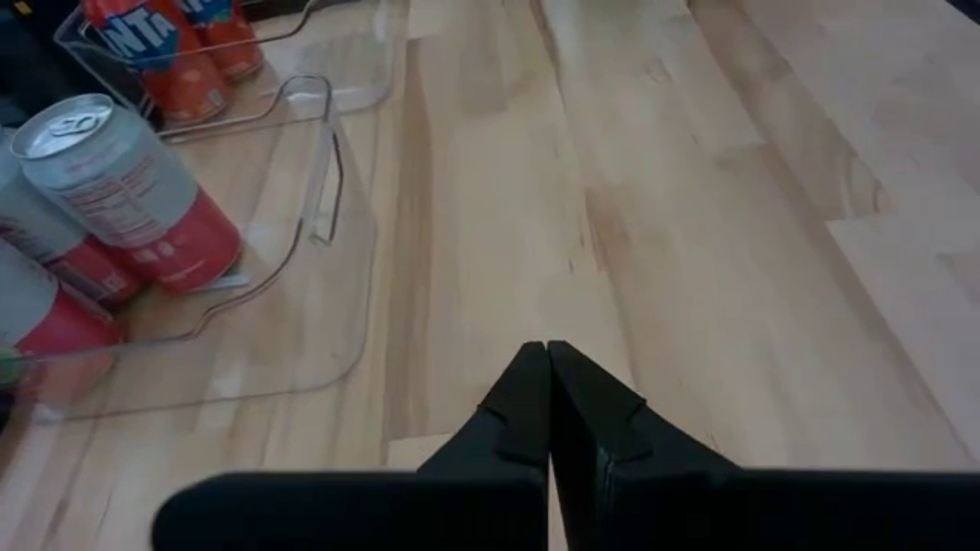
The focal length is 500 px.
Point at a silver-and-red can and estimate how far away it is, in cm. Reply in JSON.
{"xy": [97, 159], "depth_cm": 26.7}
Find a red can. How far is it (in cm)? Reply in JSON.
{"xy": [147, 32], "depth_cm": 40.8}
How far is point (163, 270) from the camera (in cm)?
32.5
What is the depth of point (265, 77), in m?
0.516
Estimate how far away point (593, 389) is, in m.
0.079
